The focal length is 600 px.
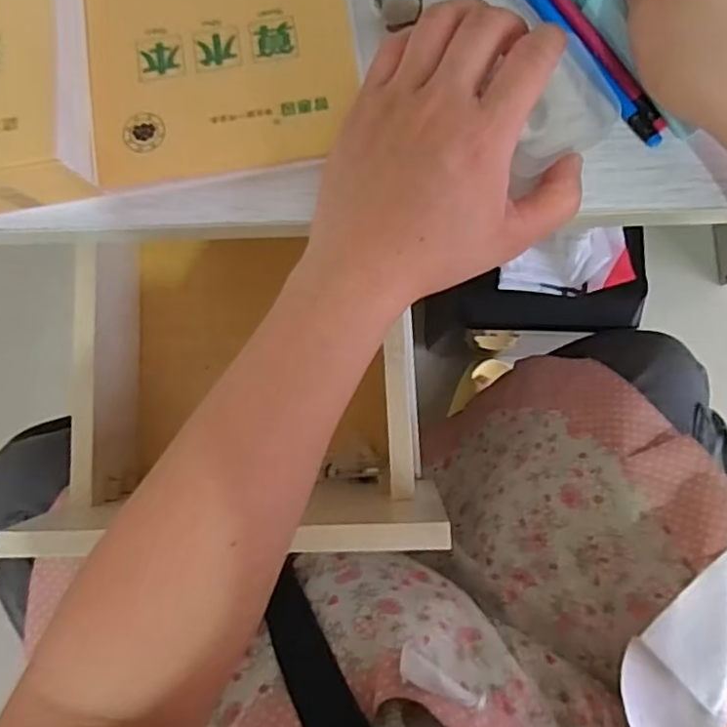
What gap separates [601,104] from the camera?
279mm

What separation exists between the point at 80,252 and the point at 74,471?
0.169 meters

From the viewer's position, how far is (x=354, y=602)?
420 millimetres

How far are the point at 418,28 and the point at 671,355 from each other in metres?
0.428

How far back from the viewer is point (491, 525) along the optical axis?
528 mm

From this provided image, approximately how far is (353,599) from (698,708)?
224 millimetres

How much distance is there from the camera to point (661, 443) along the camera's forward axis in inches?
19.68

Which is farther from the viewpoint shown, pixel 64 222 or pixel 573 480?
pixel 573 480

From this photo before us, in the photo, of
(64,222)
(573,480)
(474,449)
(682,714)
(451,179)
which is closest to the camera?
(451,179)

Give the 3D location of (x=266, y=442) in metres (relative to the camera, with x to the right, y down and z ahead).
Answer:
(-0.039, 0.031, 0.244)

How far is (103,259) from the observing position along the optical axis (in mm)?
469

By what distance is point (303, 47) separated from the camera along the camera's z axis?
0.276 metres

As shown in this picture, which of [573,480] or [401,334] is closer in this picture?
[401,334]

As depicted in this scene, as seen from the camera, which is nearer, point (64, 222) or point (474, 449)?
point (64, 222)

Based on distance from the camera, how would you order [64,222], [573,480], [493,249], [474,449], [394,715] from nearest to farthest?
[493,249] < [64,222] < [394,715] < [573,480] < [474,449]

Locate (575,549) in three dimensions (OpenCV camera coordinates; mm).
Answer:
(161, 140, 481)

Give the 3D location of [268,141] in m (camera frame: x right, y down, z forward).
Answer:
(-0.045, -0.106, 0.275)

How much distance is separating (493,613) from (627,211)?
33.0cm

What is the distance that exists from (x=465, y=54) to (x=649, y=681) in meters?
0.397

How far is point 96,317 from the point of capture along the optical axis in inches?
18.41

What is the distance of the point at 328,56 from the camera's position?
0.275 meters

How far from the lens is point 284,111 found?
272 mm

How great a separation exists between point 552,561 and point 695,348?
0.731 metres
